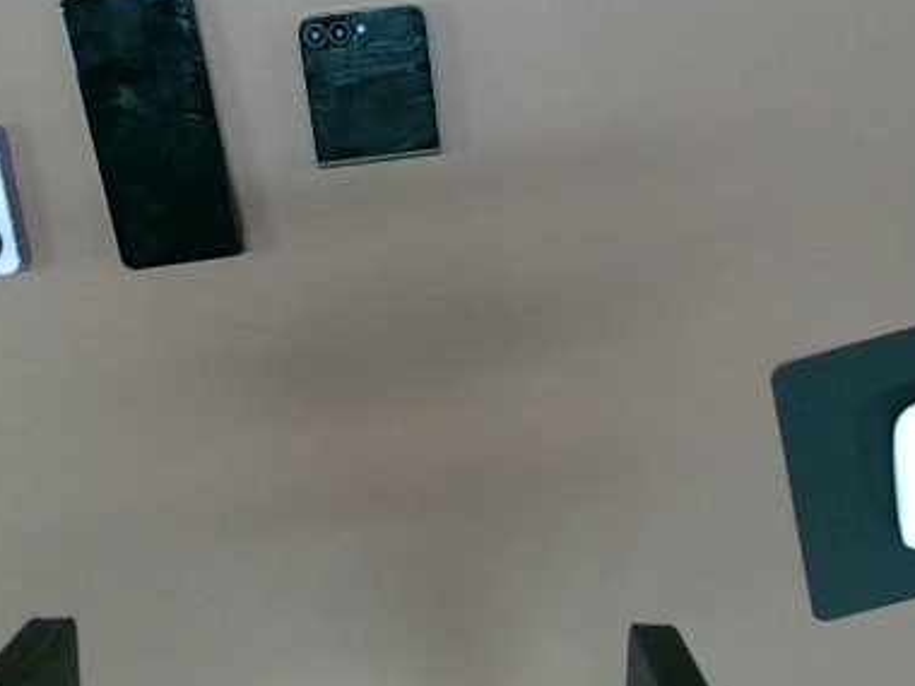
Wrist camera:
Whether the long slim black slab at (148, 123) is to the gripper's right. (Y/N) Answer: N
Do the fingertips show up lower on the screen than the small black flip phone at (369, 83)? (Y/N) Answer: Y
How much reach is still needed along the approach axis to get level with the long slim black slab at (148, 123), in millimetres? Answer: roughly 373 millimetres
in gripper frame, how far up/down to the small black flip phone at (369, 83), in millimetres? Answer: up 147 millimetres
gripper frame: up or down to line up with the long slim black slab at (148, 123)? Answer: up
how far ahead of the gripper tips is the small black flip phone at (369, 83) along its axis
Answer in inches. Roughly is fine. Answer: roughly 15 inches
